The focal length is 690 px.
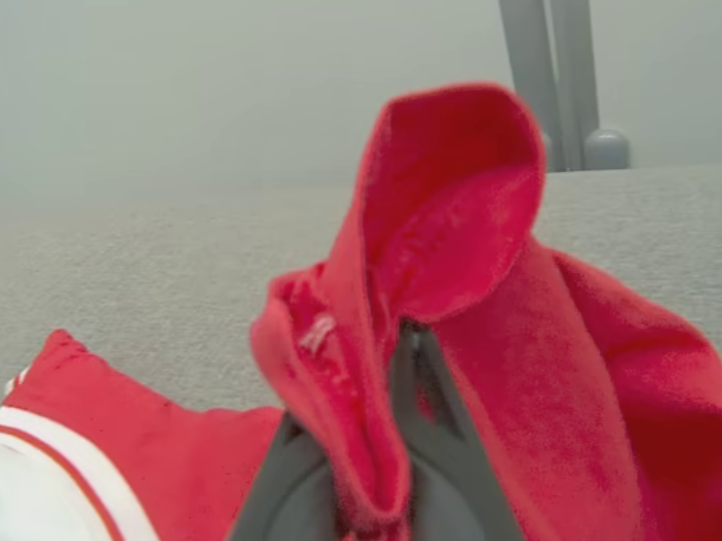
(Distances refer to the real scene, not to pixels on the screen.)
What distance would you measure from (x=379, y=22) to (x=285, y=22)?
103 mm

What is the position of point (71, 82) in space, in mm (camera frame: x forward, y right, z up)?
(864, -366, 238)

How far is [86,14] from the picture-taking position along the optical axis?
0.788 m

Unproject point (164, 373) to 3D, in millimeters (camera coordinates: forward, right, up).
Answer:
(323, -93, -49)

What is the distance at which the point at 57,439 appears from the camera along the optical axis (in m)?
0.265

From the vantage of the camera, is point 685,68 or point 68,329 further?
point 685,68

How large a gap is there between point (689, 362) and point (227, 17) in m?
0.671

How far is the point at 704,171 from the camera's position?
349 mm

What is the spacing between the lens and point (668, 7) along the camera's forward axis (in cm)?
55.9

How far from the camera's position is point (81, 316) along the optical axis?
1.289 ft

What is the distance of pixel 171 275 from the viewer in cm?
40.2

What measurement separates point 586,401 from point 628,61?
545mm

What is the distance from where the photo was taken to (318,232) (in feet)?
1.298

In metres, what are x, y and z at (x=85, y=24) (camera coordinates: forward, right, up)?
(0.798, -0.322, 0.288)

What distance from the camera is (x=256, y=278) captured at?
371mm

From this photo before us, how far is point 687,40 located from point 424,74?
0.236 meters

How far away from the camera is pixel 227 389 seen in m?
0.302

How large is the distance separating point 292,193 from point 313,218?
0.148 ft

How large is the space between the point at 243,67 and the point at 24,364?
478mm
